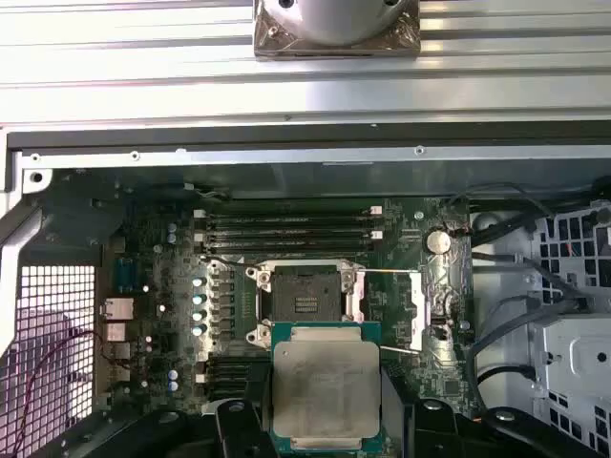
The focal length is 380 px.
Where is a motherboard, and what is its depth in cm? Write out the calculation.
Position in the image: (206, 274)
Edges: (106, 303), (471, 307)
Size in the image = sqrt((471 - 106)^2 + (307 - 303)^2) = 365 px
Real size: about 29.9 cm
Distance = focal length * real size / size in the image = 380 * 29.9 / 365 = 31.1 cm
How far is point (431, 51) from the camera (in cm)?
36.2
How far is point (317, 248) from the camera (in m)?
0.33
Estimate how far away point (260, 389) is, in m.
0.13
